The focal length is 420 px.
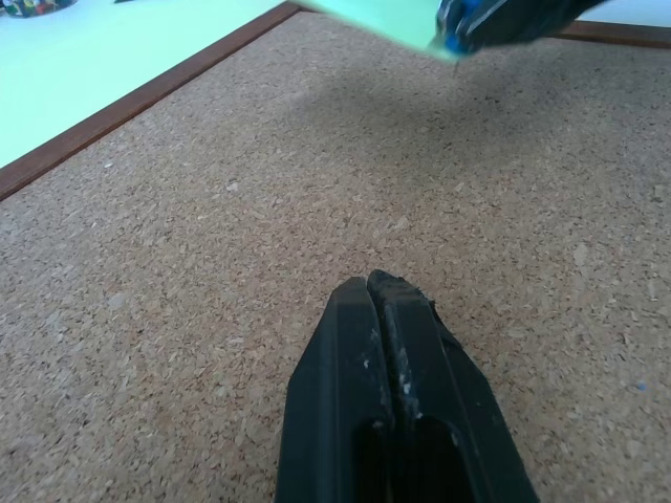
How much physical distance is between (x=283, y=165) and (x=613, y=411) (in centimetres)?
12.1

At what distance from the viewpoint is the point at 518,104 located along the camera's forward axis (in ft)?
0.54

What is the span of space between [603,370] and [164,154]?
162 mm

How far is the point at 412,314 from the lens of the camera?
7.8 cm

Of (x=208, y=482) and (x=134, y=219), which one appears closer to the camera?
(x=208, y=482)

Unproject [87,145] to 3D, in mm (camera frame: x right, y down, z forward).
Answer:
(-108, -47, 175)

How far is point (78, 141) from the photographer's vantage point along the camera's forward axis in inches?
6.89

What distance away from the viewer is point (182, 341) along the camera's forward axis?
0.10m

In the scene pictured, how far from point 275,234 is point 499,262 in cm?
6.6

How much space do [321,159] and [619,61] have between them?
142 mm

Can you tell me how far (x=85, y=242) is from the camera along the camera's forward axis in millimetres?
134

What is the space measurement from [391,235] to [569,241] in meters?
0.05

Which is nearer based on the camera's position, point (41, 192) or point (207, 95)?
point (41, 192)

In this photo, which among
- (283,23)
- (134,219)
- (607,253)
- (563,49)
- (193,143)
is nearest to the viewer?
(607,253)

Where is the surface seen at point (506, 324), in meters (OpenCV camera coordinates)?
(0.041, 0.017, 0.099)

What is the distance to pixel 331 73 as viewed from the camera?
197 millimetres

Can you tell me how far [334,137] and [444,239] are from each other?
66 mm

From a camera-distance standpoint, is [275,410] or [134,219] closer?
[275,410]

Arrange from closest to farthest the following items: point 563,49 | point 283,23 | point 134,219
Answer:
point 134,219
point 563,49
point 283,23

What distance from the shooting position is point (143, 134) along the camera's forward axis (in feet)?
0.58

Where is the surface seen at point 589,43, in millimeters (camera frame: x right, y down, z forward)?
(120, -100, 193)

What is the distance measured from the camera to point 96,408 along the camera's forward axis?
3.76 inches

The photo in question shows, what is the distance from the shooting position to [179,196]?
0.14 m
